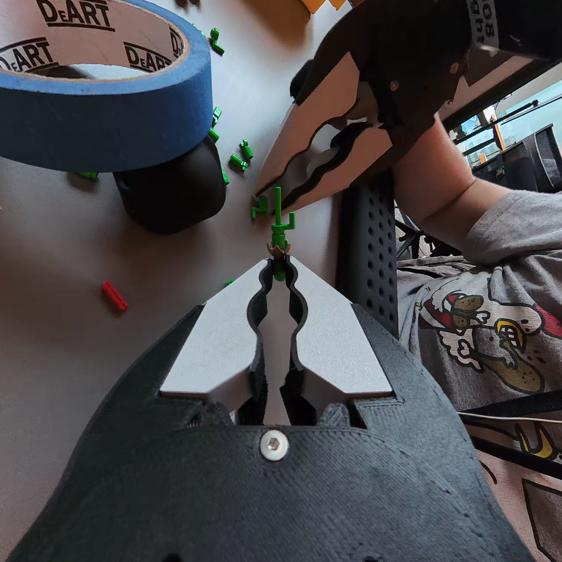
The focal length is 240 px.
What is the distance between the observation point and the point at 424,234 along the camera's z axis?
6.216ft

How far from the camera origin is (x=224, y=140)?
182 mm

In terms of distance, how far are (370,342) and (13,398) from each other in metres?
0.134

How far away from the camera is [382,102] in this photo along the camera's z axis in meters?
0.166

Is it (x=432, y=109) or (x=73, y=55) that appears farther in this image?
(x=432, y=109)

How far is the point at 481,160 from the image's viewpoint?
12.297 ft

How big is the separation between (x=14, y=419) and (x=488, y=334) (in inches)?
13.96

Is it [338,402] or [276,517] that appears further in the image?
[338,402]

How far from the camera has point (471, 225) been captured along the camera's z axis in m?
0.330

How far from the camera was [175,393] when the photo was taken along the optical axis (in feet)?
0.211

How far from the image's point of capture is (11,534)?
0.083 meters

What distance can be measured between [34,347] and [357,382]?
0.126 metres

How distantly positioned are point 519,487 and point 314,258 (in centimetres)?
26.5

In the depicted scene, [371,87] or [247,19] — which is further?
[247,19]

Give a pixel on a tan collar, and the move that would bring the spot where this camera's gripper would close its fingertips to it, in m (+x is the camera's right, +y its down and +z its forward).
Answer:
(277, 248), offset (-0.001, -0.004, -0.018)

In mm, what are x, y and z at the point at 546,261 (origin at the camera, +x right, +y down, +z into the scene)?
(284, -21, 252)

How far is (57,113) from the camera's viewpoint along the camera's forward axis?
7.0 cm

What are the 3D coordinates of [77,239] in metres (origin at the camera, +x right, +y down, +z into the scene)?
(-0.097, -0.020, 0.112)

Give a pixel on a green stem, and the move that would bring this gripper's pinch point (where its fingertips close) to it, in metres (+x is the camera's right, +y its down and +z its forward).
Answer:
[278,231], offset (-0.001, -0.014, -0.019)
